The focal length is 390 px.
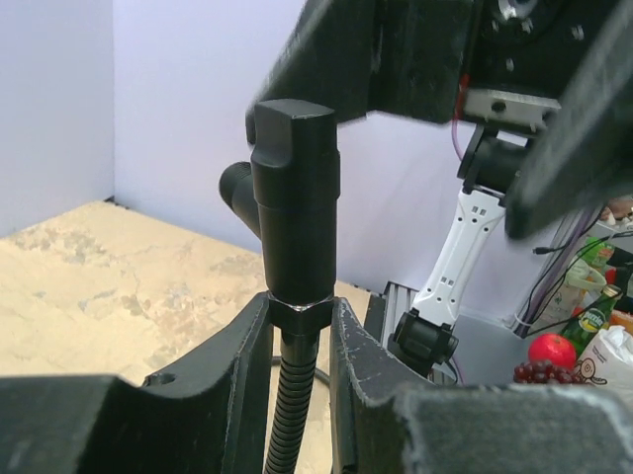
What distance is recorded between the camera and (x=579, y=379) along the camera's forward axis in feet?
2.132

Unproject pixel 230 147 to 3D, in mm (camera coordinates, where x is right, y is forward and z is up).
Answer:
(-208, 872, 210)

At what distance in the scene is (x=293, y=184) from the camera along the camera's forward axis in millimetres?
103

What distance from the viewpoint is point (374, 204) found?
84.5 centimetres

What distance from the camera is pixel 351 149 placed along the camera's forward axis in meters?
0.810

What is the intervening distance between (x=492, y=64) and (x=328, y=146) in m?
0.105

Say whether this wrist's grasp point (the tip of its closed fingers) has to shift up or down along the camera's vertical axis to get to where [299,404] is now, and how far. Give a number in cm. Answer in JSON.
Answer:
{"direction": "down", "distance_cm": 3.4}

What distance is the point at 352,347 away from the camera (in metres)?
0.092

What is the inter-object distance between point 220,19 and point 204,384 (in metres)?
0.862

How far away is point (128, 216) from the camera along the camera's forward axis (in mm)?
904

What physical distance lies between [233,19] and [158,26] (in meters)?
0.174

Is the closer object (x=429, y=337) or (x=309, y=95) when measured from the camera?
(x=309, y=95)

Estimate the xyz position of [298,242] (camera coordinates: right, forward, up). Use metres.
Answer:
(-0.007, 0.112, -0.001)

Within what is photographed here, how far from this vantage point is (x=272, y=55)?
2.525 ft

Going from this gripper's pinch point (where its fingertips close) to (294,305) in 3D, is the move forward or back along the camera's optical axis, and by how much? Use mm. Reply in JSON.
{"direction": "back", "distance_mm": 24}

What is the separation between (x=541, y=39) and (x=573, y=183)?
9.5 cm

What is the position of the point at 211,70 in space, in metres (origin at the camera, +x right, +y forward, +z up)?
(-0.237, 0.813, 0.360)

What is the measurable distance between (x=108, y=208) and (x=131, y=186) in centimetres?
9.3

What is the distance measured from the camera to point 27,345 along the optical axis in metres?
0.531

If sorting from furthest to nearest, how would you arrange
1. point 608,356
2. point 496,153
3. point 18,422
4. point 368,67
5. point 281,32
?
point 281,32
point 608,356
point 496,153
point 368,67
point 18,422

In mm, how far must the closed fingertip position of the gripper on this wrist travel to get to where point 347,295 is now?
699

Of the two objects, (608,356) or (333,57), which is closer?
(333,57)

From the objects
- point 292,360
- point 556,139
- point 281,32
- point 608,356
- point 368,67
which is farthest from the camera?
point 281,32

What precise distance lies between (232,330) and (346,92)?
110 mm

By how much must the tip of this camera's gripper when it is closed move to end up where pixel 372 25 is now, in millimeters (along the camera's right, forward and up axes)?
(29, 10, 113)

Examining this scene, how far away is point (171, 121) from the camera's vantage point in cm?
88.3
